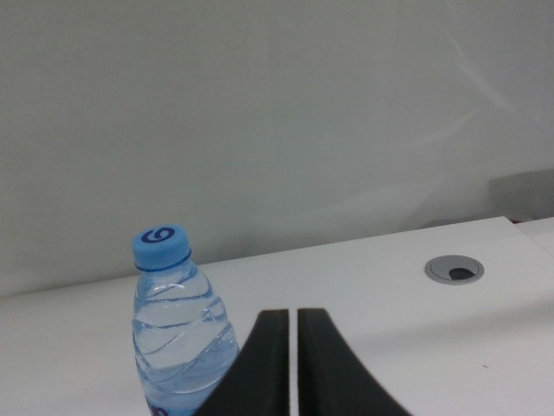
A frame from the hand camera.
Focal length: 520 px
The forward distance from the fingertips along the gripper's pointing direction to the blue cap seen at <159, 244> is 15.1 cm.
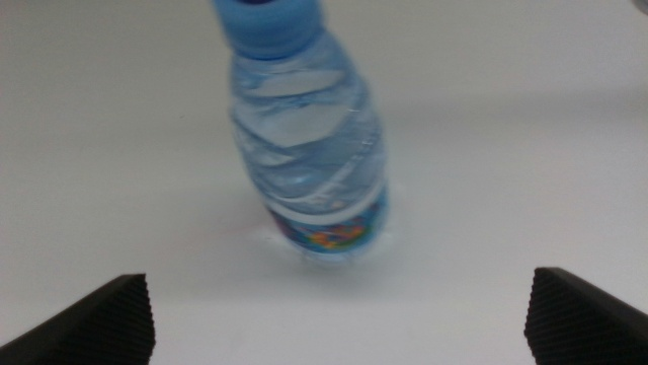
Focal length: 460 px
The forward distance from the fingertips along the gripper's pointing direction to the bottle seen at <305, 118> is 5.2 cm.
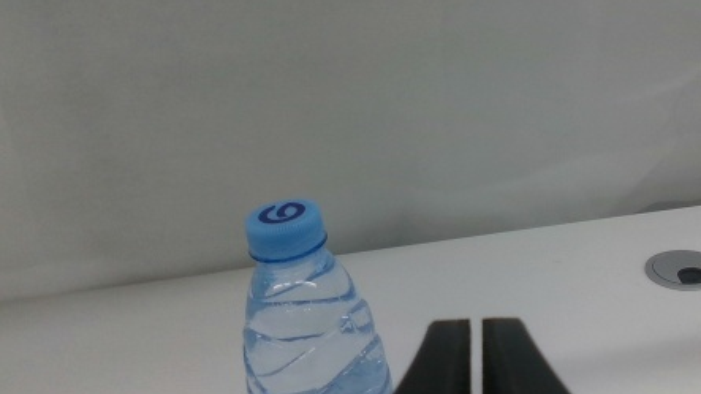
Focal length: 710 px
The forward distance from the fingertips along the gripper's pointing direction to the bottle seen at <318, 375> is 14.2 cm.
